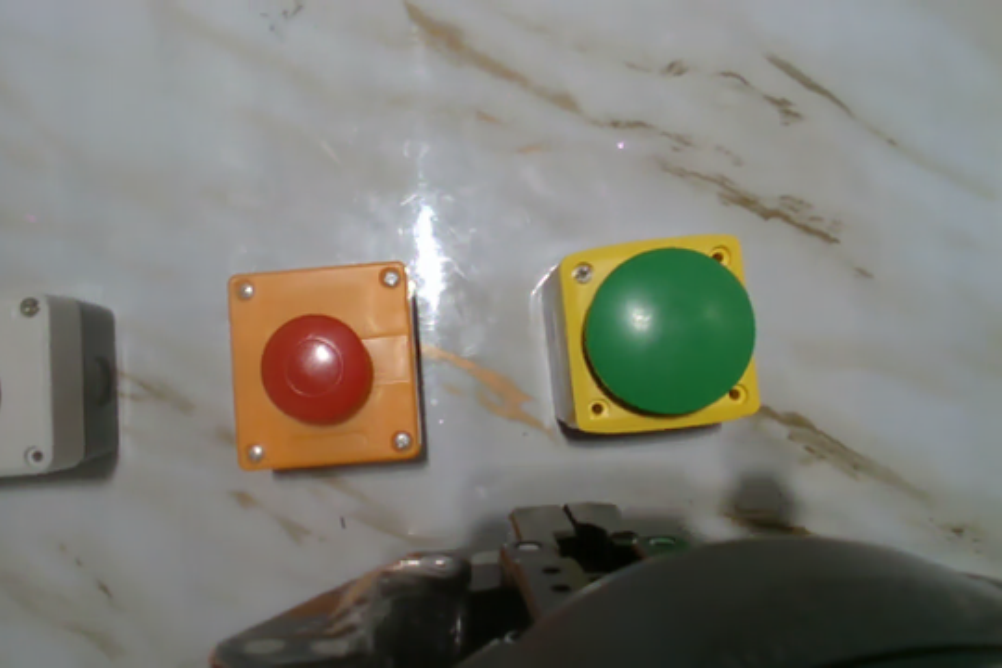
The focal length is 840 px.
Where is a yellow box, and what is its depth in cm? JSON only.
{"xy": [590, 414], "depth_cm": 32.6}
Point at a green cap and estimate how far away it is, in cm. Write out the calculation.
Pixel: (670, 318)
Edge pixels: (585, 332), (754, 332)
Apparent size = 754 - 585 = 169 px
Physical size ≈ 6.0 cm
Distance = focal length · physical size / apparent size = 840 · 6.0 / 169 = 29.8 cm
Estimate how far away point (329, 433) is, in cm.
32.8
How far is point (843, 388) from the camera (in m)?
0.39
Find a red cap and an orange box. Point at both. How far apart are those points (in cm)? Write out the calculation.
Red cap: pixel (316, 364), depth ≈ 30.7 cm
Orange box: pixel (357, 295), depth ≈ 33.2 cm
Offset in the image plane ≈ 3.0 cm
Depth offset = 33.2 - 30.7 = 2.5 cm
Total distance = √(offset in the image plane² + depth offset²) = √(3.0² + 2.5²) = 3.9 cm
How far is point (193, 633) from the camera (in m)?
0.39
